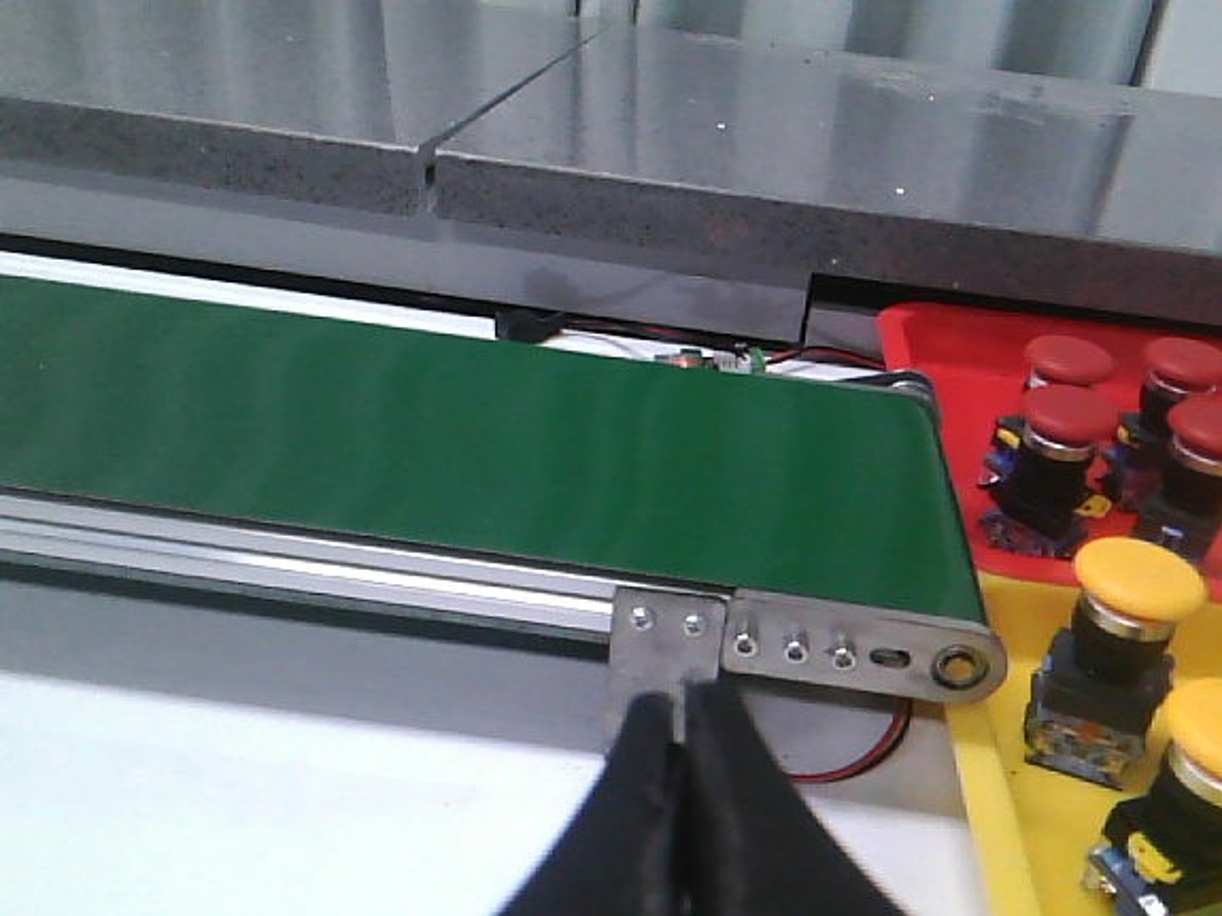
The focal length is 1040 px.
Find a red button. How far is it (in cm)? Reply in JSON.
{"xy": [1070, 415], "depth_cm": 40.0}
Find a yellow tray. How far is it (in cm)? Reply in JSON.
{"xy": [1036, 819], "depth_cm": 33.1}
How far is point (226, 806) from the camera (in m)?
0.306
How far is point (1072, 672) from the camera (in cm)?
33.5
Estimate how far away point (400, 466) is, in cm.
34.0
